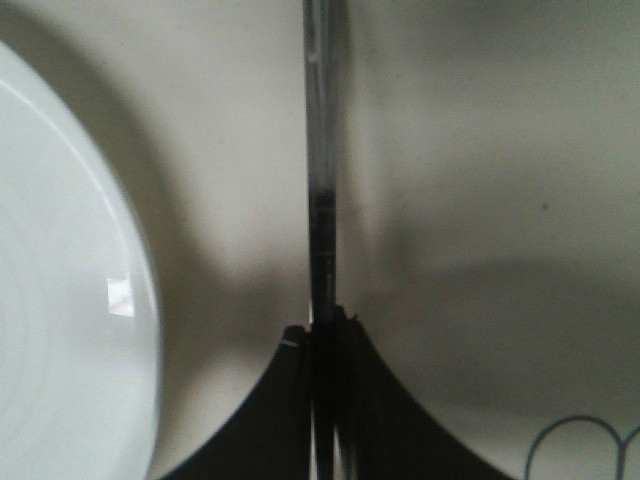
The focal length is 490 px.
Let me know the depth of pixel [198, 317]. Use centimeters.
Approximately 13.9 centimeters.
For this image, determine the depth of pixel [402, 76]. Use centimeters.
Approximately 12.7 centimeters.
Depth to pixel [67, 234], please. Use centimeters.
Approximately 13.5 centimeters.
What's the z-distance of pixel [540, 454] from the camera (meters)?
Approximately 0.135 meters.
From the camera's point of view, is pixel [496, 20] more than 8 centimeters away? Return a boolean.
True
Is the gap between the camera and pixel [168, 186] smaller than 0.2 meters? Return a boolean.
True
